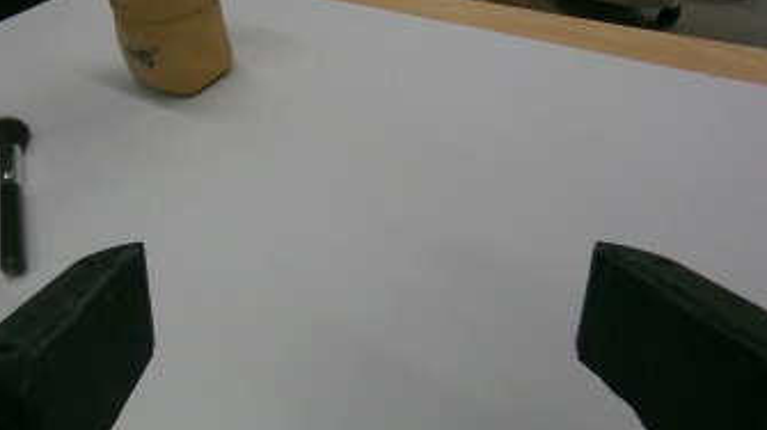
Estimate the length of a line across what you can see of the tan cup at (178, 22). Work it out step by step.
Real size ≈ 7.5 cm
Edge pixels: (121, 40), (221, 10)
Size in the image = √((221 - 121)² + (40 - 10)²) = 104 px
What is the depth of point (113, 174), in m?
0.32
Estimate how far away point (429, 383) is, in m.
0.20
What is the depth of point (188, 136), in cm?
33.7
